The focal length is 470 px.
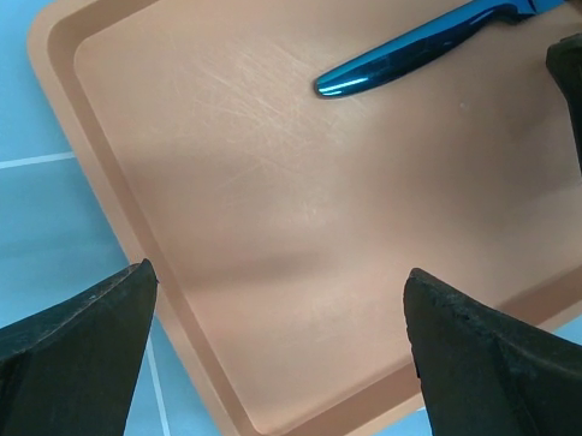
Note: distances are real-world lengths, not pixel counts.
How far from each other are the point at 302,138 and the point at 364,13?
65 millimetres

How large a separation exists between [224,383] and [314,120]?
12.8cm

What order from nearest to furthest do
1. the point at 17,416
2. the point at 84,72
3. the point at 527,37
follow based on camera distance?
the point at 17,416
the point at 84,72
the point at 527,37

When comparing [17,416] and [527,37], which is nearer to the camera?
[17,416]

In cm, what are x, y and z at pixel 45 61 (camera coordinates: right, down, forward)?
(-9.5, -6.0, 17.9)

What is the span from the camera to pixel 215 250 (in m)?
0.22

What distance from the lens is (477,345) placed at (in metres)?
0.09

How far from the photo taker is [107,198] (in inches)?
7.36

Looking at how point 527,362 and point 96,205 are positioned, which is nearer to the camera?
point 527,362

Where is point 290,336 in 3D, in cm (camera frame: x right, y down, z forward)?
(0.0, 5.7, 22.6)

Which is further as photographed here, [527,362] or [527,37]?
[527,37]

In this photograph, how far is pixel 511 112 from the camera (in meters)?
0.23

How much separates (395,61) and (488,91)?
0.167ft

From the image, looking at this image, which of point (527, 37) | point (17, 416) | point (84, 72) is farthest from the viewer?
point (527, 37)

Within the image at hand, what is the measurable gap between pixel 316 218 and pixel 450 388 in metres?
0.12

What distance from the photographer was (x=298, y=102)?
0.711 feet

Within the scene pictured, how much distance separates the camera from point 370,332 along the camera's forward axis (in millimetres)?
232

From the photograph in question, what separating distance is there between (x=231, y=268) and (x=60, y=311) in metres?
0.12

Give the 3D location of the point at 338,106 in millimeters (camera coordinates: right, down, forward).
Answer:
(22, -52, 220)

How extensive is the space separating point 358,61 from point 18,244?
17.9 centimetres

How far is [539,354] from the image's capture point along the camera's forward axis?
8.0cm

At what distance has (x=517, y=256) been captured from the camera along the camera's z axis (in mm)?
240

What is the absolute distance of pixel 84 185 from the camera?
0.22 m
